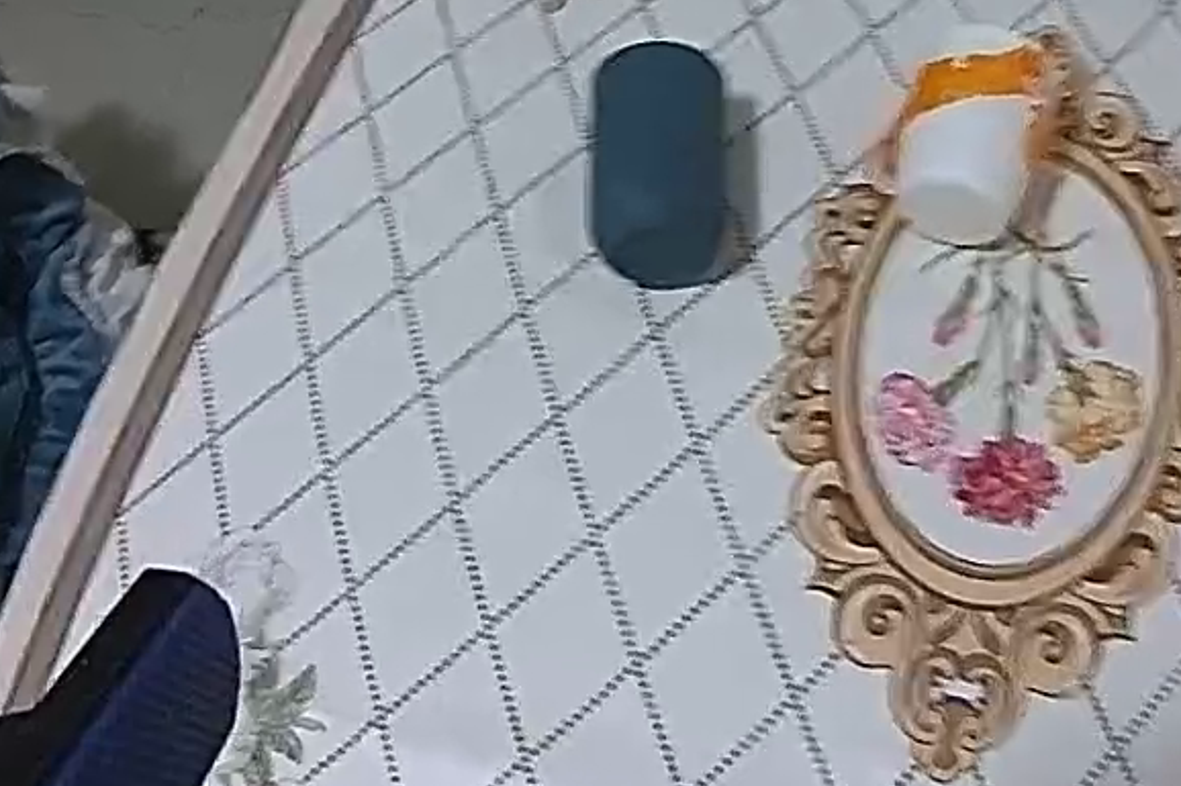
If the image is turned a quarter turn counterclockwise, does the orange-and-white cup at [971, 131] end up higher or lower than the dark teal cup at [667, 164]?
higher
Sweeping your eyes across from the right edge, would the orange-and-white cup at [971, 131] be seen after or before the midpoint?
before
